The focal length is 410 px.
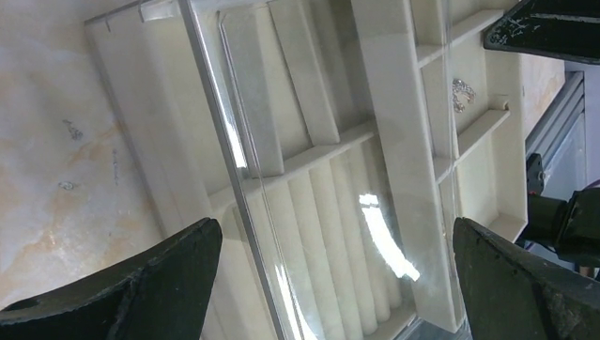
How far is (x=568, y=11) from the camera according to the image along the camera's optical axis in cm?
22.6

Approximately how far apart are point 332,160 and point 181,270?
13.0cm

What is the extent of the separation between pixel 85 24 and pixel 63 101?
3.6 centimetres

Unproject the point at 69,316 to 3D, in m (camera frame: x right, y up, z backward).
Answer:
(-0.037, -0.024, -0.068)

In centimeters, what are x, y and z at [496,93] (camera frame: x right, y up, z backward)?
(14.6, 5.7, -28.9)

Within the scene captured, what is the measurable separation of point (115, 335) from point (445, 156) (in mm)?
207

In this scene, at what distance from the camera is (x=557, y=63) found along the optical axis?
1.857 ft

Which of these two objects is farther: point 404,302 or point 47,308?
point 404,302

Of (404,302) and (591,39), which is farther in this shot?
(404,302)

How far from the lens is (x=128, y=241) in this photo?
0.217m

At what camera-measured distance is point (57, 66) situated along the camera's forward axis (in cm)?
18.6

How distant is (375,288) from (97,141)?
18.4 centimetres

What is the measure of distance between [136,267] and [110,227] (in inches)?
4.91

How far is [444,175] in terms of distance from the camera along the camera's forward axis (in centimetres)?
23.9

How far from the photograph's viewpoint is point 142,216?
0.720 feet

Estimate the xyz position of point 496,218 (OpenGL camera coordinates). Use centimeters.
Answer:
(17.0, -4.2, -33.6)

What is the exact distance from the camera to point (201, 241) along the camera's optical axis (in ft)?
0.429

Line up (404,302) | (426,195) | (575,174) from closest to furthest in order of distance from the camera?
(426,195)
(404,302)
(575,174)

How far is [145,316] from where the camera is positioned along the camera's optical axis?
9.3 centimetres

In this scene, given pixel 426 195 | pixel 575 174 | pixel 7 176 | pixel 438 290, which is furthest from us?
pixel 575 174

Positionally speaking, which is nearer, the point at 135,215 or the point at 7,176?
the point at 7,176

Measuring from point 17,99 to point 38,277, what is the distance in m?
0.080

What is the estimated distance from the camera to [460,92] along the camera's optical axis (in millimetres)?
268
